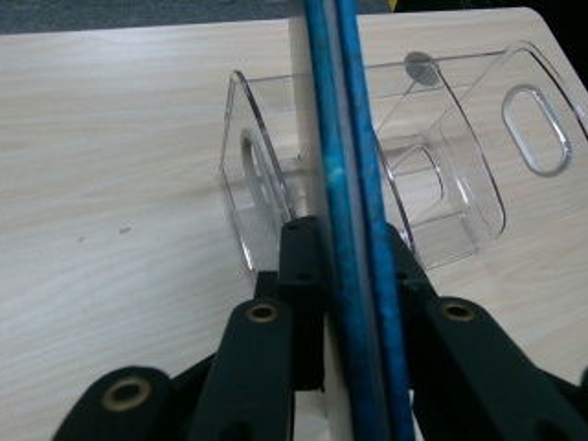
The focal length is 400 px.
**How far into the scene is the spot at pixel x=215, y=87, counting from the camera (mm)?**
About 395 mm.

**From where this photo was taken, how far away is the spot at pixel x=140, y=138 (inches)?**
Approximately 14.1 in.

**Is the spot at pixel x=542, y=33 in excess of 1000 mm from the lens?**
No.

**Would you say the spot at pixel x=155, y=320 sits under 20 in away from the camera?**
Yes.

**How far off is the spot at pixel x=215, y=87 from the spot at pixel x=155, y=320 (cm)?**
I get 22.7 cm.

